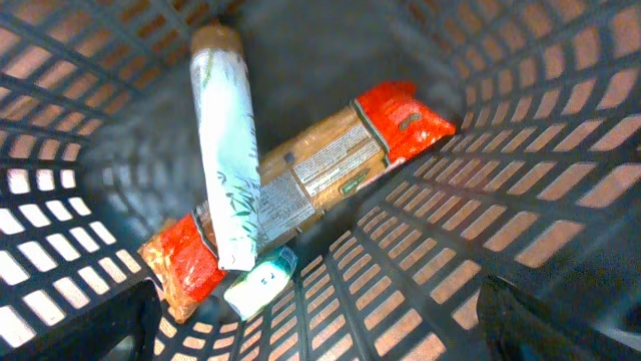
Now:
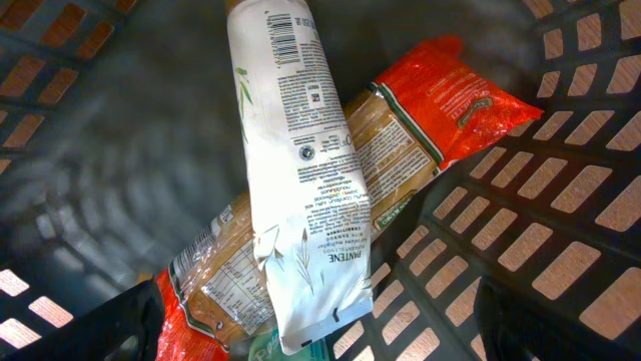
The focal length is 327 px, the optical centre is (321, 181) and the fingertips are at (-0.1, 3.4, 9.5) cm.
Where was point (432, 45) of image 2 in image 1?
[392, 84]
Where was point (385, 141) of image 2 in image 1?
[352, 136]
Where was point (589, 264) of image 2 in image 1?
[498, 215]
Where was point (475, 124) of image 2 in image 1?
[414, 133]
